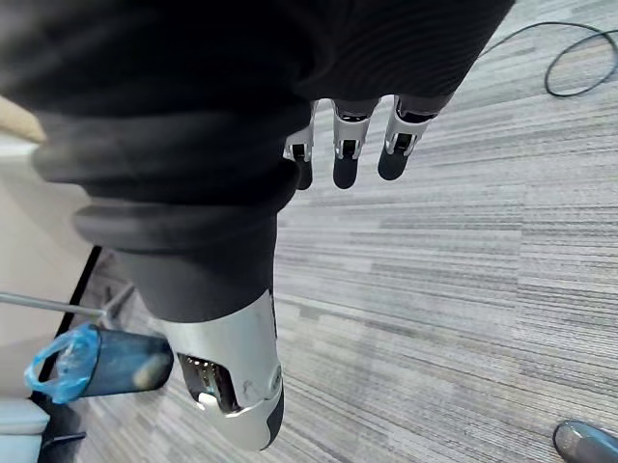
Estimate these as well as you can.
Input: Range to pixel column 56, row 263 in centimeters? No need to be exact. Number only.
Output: 155
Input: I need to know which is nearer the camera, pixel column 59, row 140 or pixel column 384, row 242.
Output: pixel column 59, row 140
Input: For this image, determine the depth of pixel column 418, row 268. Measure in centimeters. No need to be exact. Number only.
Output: 68
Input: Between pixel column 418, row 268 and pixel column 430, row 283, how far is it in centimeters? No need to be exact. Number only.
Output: 4
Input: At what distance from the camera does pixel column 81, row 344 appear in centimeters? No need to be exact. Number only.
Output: 84
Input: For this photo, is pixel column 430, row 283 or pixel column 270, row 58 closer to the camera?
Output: pixel column 270, row 58
